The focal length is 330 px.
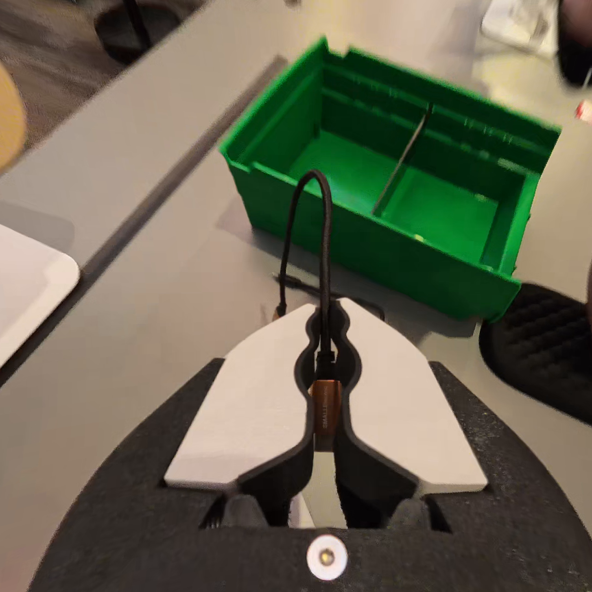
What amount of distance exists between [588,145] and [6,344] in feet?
2.53

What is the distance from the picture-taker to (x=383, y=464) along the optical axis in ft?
0.20

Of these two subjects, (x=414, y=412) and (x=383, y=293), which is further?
(x=383, y=293)

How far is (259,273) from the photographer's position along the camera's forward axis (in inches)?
14.50

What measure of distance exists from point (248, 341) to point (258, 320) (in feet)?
0.79

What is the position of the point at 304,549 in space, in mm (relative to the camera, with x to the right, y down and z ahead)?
(1, 39, 47)

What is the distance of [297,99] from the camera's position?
0.39 m

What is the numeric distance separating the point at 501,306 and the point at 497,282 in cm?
3.9

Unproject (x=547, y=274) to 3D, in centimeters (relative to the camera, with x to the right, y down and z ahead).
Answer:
(30.5, -2.6, 36.9)

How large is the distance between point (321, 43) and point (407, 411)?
438 millimetres

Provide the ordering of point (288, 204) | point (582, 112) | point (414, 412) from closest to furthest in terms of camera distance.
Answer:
point (414, 412) < point (288, 204) < point (582, 112)

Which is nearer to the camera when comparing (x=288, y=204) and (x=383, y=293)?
(x=288, y=204)

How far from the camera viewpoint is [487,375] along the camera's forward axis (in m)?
0.31

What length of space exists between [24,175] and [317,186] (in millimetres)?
339

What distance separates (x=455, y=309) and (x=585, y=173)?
34.1 centimetres

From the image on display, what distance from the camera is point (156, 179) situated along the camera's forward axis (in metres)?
0.43

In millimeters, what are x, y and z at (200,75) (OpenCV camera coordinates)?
(-132, -312, 524)

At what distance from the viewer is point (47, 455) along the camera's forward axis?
0.929ft

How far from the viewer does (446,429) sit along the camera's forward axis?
0.07 m

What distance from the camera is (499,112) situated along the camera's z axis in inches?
13.75

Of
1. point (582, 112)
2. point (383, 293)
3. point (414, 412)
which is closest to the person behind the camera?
point (414, 412)

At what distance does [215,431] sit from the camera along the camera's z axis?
73 mm

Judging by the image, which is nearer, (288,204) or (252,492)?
(252,492)
